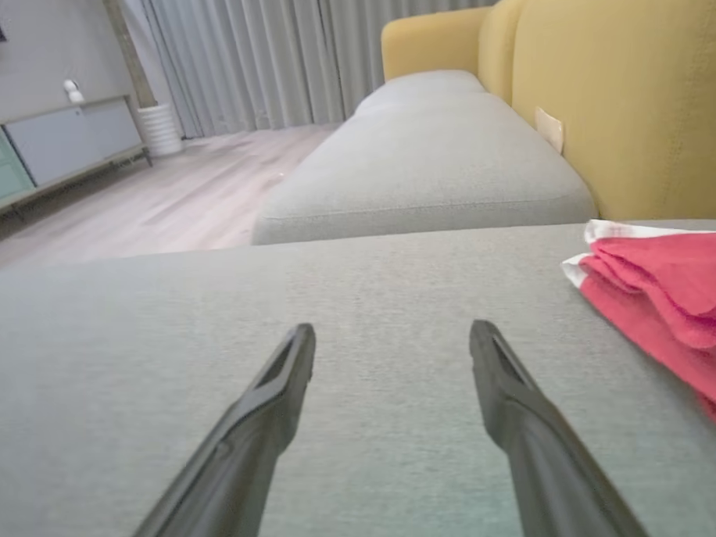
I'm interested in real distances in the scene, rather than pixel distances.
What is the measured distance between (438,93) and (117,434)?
154.0cm

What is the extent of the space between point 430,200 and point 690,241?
379 millimetres

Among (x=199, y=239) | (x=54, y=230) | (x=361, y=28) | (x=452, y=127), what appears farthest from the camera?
(x=361, y=28)

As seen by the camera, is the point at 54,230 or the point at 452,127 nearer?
the point at 452,127

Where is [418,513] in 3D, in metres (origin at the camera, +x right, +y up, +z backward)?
(0.025, -0.100, -0.147)

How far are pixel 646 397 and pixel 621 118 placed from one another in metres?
0.49

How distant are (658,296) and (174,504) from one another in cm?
21.8

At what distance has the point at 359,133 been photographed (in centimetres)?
97.2

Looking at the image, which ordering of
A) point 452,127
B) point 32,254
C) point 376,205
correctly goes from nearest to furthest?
point 376,205, point 452,127, point 32,254

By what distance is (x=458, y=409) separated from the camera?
18.6cm

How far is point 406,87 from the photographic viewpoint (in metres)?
1.88

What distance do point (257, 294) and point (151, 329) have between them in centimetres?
8.1

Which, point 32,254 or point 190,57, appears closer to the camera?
point 32,254

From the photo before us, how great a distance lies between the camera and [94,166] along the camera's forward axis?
253.2 centimetres

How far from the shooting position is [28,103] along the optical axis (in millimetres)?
2538

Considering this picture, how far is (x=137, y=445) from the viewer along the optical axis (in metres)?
0.20

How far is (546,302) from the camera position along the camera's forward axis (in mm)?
250

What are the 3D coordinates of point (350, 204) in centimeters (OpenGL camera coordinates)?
(-1.1, 9.9, -61.5)

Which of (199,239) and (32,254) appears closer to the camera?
(199,239)

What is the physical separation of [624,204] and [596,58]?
0.870ft

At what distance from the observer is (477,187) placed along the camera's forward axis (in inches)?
22.76

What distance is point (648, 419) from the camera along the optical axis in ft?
0.54

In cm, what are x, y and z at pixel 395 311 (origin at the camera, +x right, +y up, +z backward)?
(2.6, -3.0, -26.4)
